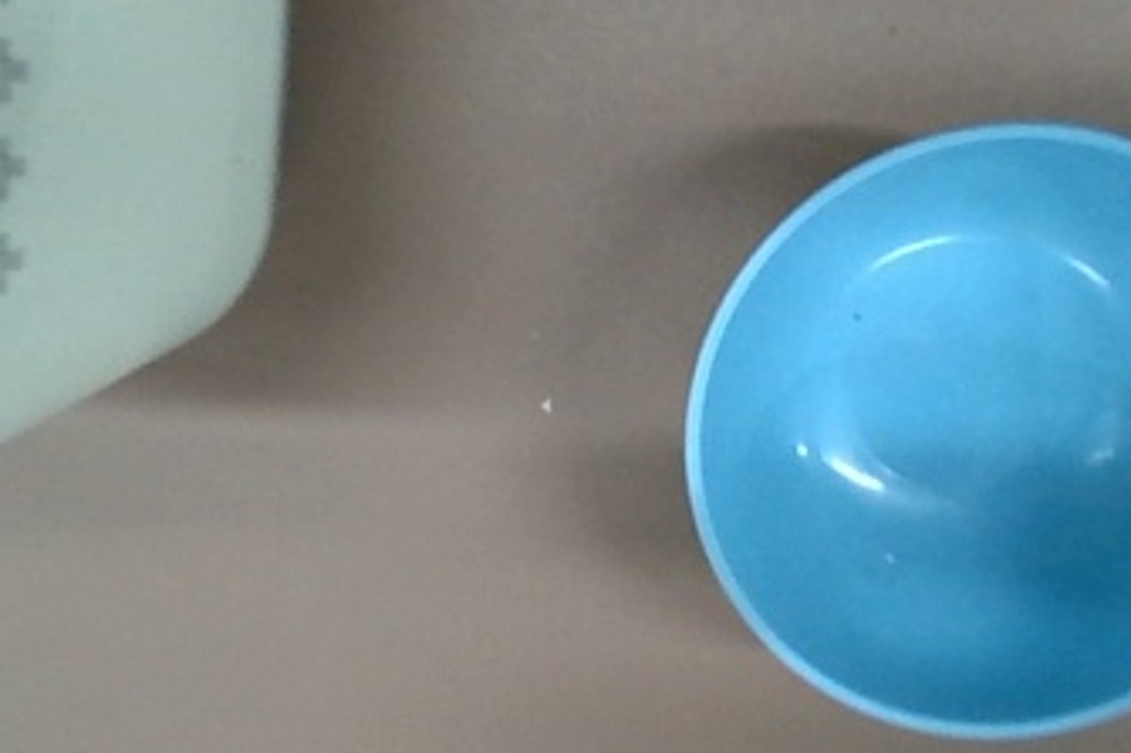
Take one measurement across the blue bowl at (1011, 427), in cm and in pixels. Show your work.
Actual size ≈ 13.3 cm
Edge pixels: (1009, 126), (1009, 734)
Size in pixels = 734 - 126 = 608 px
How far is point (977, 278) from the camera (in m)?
0.31
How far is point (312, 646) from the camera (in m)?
0.35
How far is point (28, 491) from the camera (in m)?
0.34
